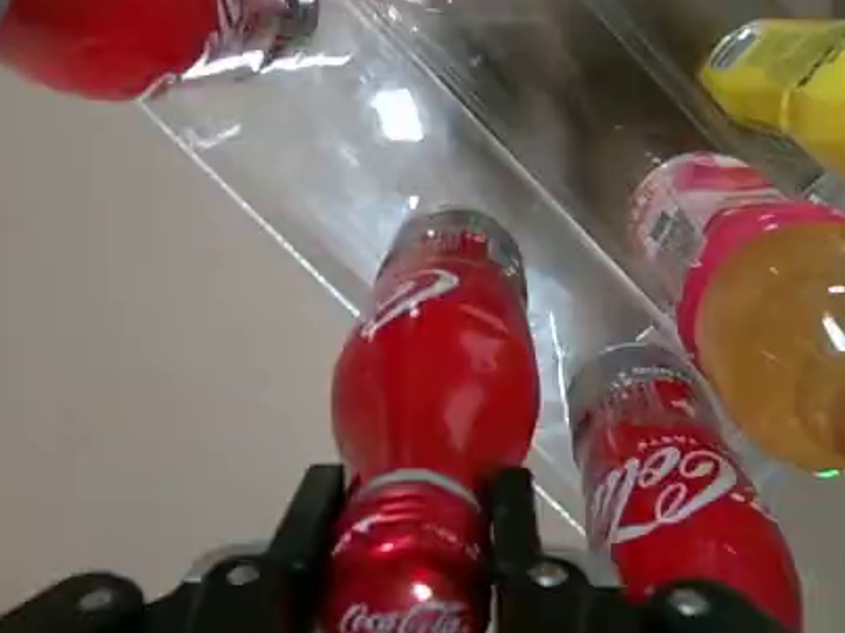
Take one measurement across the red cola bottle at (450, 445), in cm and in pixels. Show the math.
Real size: about 4.0 cm
Edges: (337, 440), (527, 449)
Apparent size = sqrt((527 - 337)^2 + (449 - 440)^2) = 190 px
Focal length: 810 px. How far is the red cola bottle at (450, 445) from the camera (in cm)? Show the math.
Distance = focal length * real size / apparent size = 810 * 4.0 / 190 = 17.1 cm
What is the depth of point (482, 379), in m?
0.173
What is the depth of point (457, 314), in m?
0.190
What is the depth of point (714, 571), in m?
0.191
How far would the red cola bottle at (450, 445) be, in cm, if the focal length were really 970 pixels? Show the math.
Distance = focal length * real size / apparent size = 970 * 4.0 / 190 = 20.4 cm
